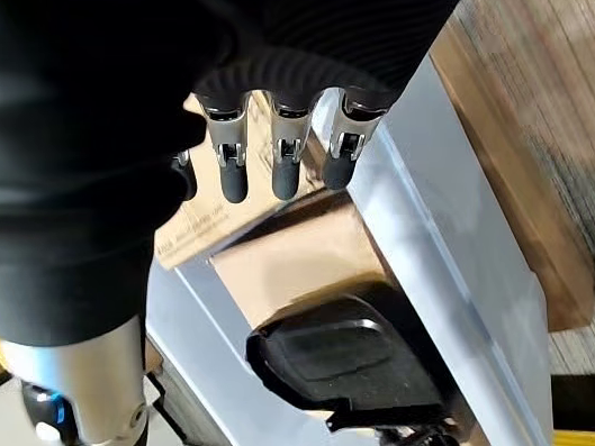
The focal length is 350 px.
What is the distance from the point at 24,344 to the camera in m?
0.058

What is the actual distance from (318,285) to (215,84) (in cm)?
27.2

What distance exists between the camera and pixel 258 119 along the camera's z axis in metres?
0.248

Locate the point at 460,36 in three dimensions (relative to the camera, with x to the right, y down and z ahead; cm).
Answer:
(21.3, -24.5, 51.1)

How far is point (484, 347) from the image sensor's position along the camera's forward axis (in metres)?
0.201

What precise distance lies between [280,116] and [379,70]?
0.060 m

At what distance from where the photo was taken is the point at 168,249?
0.402 m

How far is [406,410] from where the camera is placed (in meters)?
0.284

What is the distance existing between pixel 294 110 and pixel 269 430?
50.9 centimetres

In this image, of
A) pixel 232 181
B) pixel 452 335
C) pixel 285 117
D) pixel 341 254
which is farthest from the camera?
pixel 341 254

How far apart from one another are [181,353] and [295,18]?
47.7 centimetres

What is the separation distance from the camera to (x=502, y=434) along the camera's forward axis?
0.206 m

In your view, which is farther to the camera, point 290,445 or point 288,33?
point 290,445

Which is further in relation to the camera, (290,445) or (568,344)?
(568,344)

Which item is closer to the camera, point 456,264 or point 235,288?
point 456,264

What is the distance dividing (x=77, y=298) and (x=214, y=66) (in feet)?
0.154

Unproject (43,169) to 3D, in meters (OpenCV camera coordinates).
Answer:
(-0.034, -0.007, 0.045)

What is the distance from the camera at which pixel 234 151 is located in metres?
0.153

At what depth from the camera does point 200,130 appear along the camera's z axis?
0.229ft

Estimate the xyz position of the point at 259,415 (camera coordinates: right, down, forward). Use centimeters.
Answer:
(-5.6, 28.4, 50.1)

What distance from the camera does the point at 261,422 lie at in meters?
0.500

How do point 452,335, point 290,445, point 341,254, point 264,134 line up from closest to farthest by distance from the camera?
1. point 452,335
2. point 264,134
3. point 341,254
4. point 290,445
